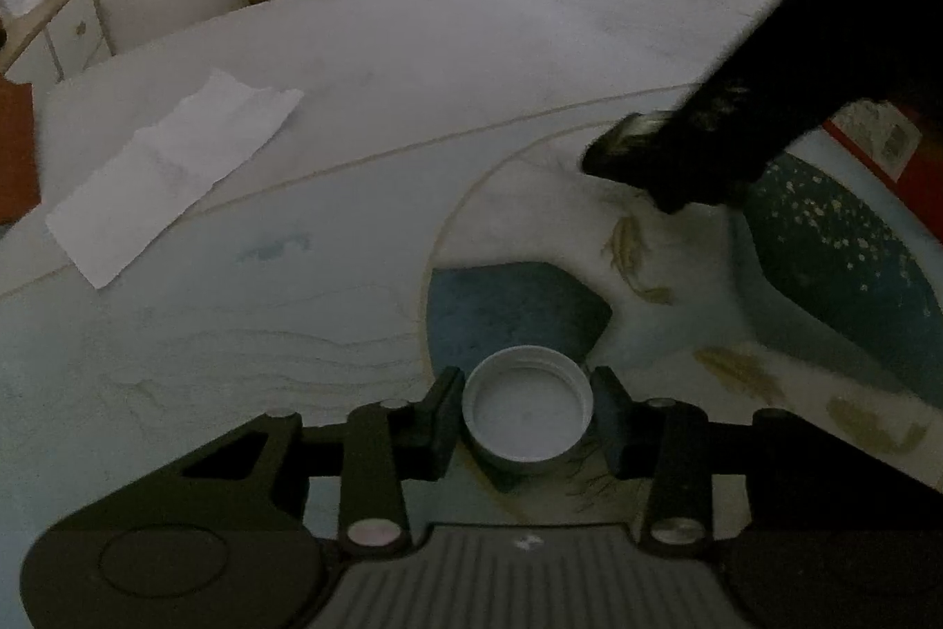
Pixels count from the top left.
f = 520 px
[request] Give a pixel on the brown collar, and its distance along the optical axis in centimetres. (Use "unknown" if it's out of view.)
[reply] unknown
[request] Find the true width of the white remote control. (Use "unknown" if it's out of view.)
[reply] unknown
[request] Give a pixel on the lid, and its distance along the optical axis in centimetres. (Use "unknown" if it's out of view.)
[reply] (527,408), 14.7 cm
